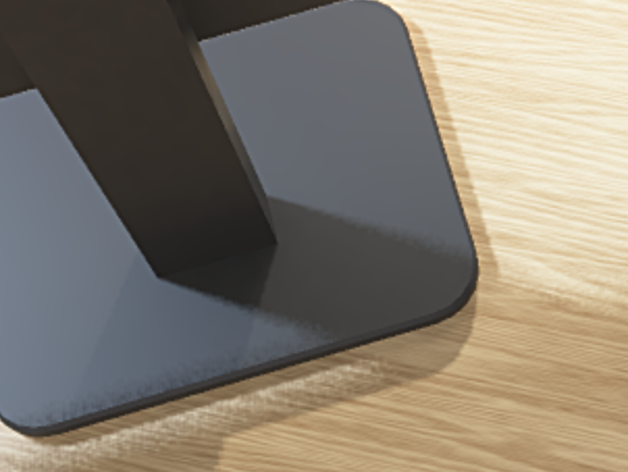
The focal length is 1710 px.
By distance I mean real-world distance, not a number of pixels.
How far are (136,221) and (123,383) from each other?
0.250 feet

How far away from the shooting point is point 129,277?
0.764 metres

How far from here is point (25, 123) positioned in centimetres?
80.7

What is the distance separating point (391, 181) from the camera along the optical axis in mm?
762

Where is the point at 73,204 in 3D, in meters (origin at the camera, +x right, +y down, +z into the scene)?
(-0.108, -0.014, 0.784)

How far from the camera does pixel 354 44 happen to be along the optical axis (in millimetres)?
795

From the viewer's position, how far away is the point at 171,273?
2.494 feet

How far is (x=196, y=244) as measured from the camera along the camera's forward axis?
2.433 feet

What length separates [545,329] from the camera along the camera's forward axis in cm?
73.1

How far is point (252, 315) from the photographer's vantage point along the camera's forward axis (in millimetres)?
746

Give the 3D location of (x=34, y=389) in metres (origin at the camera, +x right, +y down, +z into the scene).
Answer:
(-0.119, 0.066, 0.749)

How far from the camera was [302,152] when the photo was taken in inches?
30.53

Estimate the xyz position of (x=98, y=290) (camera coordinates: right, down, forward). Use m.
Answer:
(-0.094, 0.024, 0.764)
